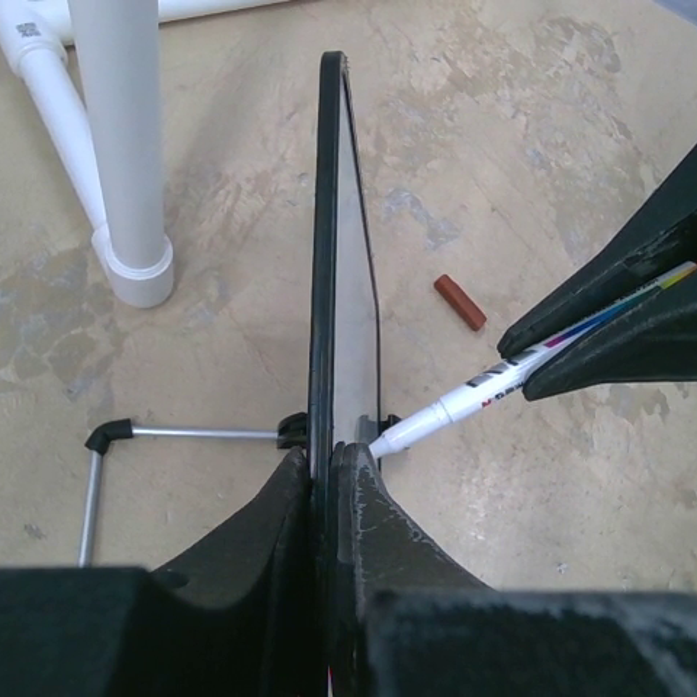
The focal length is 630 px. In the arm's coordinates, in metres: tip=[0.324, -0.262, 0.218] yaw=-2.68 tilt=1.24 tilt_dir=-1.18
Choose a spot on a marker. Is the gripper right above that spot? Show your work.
Marker: at (503, 378)
Going straight down, the gripper lands at: (268, 542)
Gap right in the picture ≈ 0.057 m
Gap up in the picture ≈ 0.033 m
Picture right, in the arm's axes = (cos(yaw), sin(yaw)) = (cos(-2.68), sin(-2.68)) = (-0.895, -0.445)
Picture up, in the arm's axes = (-sin(yaw), cos(yaw)) = (0.445, -0.895)
Move = gap right × picture right + gap up × picture up = 0.057 × (-0.895, -0.445) + 0.033 × (0.445, -0.895) = (-0.036, -0.055) m
Goal = tip + move = (0.324, -0.262) + (-0.036, -0.055) = (0.288, -0.317) m
Length of the move = √((-0.036)² + (-0.055)²) = 0.066 m
Lined up (within 0.02 m)? 0.066 ≥ 0.02, so no
